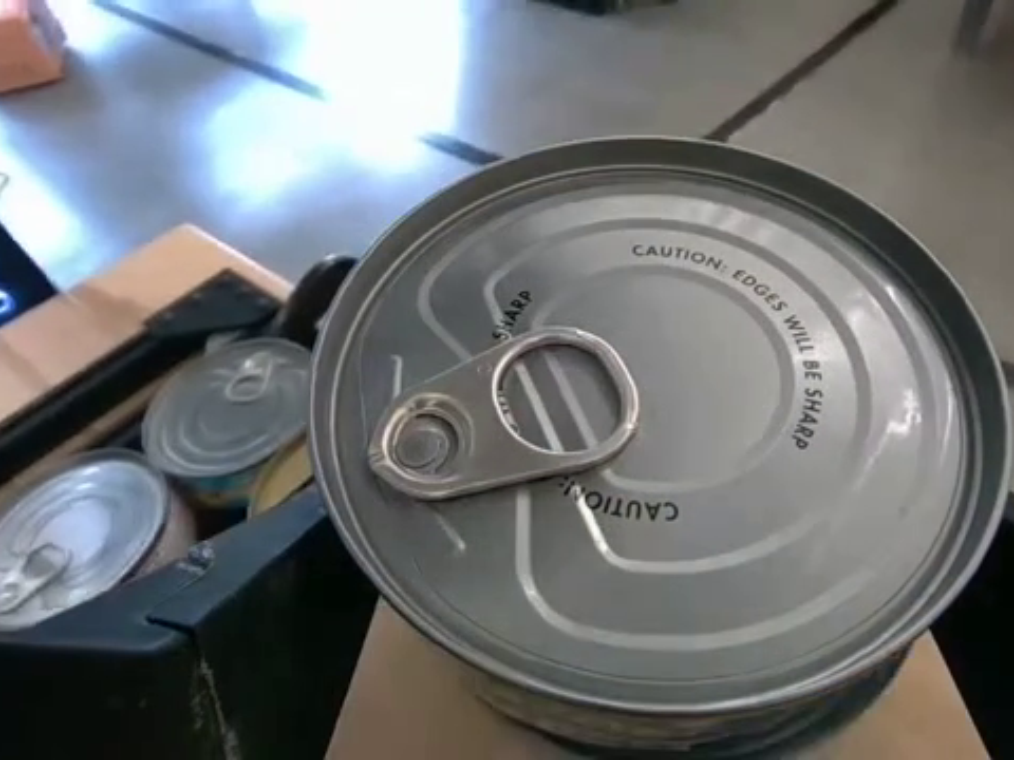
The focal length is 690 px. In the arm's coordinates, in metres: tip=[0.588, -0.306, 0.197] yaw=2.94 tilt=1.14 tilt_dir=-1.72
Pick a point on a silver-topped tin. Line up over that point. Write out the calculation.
Silver-topped tin: pixel (655, 423)
Going straight down, the gripper lands at: (656, 493)
Error right in the picture: about 0.000 m
Error up in the picture: about -0.007 m (measured in the arm's xy plane; from this camera angle, the point appears above the landing spot)
Picture right, in the arm's axes = (cos(yaw), sin(yaw)) = (cos(2.94), sin(2.94)) = (-0.980, 0.200)
Picture up, in the arm's axes = (-sin(yaw), cos(yaw)) = (-0.200, -0.980)
Move = error right * picture right + error up * picture up = 0.000 * (-0.980, 0.200) + (-0.007) * (-0.200, -0.980) = (0.001, 0.007) m
Goal = tip + move = (0.588, -0.306) + (0.001, 0.007) = (0.589, -0.299) m
Distance to move = sqrt(0.001^2 + 0.007^2) = 0.007 m
Already lined up (within 0.02 m)? 0.007 < 0.02, so yes
